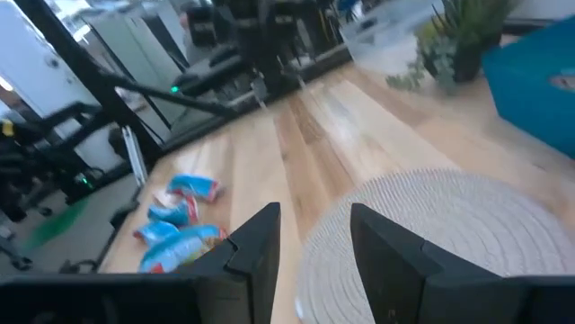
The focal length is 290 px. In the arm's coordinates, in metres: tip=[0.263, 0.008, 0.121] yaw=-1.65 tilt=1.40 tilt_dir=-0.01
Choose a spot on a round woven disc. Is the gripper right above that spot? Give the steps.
Round woven disc: at (462, 210)
Spot straight below the gripper: below the image
Gap right in the image: about 0.087 m
Gap up in the image: about 0.098 m
Image right, in the arm's axes = (cos(yaw), sin(yaw)) = (cos(-1.65), sin(-1.65)) = (-0.079, -0.997)
Image up, in the arm's axes = (-sin(yaw), cos(yaw)) = (0.997, -0.079)
Move = gap right * image right + gap up * image up = 0.087 * (-0.079, -0.997) + 0.098 * (0.997, -0.079) = (0.091, -0.094) m
Target = tip + move = (0.263, 0.008) + (0.091, -0.094) = (0.354, -0.086) m
Length of the move = sqrt(0.091^2 + (-0.094)^2) = 0.131 m
Lined up (within 0.02 m)? 0.131 >= 0.02, so no
